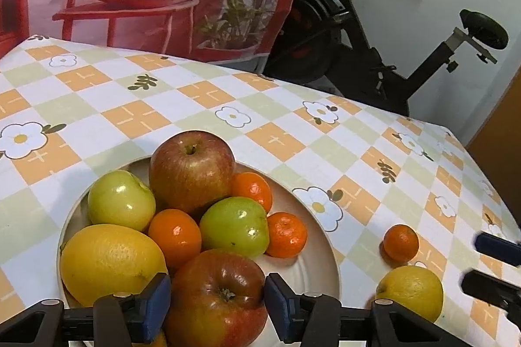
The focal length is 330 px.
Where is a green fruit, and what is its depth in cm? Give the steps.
Pixel: (234, 225)
Edges: (201, 218), (268, 231)
Span in pixels = sqrt((268 - 201)**2 + (231 - 218)**2) = 68 px
Physical span ~ 4.6 cm
Depth = focal length * physical span / span in pixels = 330 * 4.6 / 68 = 22.3 cm
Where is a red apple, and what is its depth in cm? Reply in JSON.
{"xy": [217, 313], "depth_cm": 14.4}
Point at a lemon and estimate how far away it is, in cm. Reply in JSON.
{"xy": [414, 287], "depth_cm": 20.6}
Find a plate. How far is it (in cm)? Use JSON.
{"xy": [312, 272], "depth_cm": 24.1}
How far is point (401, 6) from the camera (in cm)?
110.8
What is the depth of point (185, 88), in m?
0.40
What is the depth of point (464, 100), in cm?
111.2
